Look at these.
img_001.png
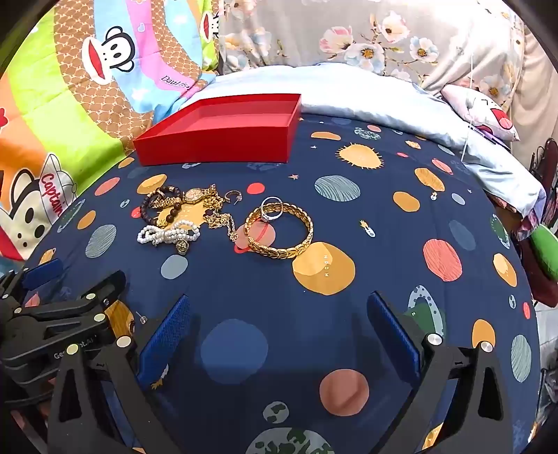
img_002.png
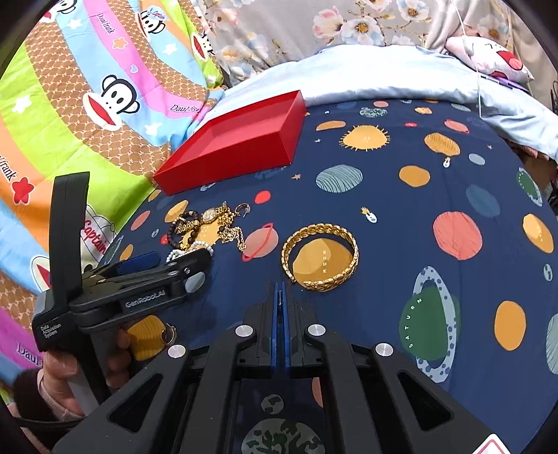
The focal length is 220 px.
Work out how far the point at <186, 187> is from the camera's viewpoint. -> 12.9 inches
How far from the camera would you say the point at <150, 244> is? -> 10.4 inches
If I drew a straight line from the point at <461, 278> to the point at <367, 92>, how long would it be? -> 15.7 inches
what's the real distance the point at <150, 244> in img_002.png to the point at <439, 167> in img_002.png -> 14.7 inches
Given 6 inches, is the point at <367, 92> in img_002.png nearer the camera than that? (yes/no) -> no
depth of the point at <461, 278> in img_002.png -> 4.2 inches
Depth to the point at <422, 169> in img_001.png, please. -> 10.5 inches
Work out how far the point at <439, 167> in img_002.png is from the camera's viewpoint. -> 7.0 inches
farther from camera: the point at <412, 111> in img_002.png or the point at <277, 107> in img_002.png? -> the point at <277, 107> in img_002.png
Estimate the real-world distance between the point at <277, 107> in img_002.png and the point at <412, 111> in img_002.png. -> 11.0 inches
